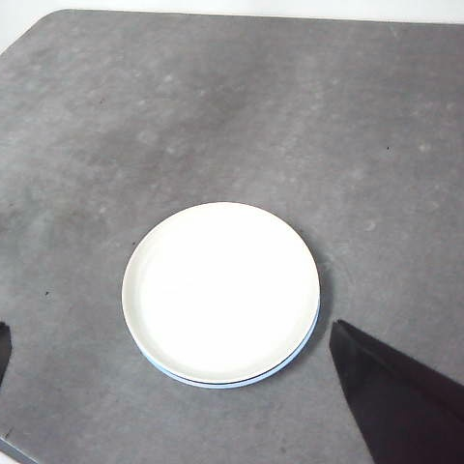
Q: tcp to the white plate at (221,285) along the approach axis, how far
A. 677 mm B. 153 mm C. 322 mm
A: C
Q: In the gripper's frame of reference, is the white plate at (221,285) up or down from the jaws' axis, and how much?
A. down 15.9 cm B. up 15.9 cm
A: A
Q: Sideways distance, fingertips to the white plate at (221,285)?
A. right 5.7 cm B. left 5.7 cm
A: A
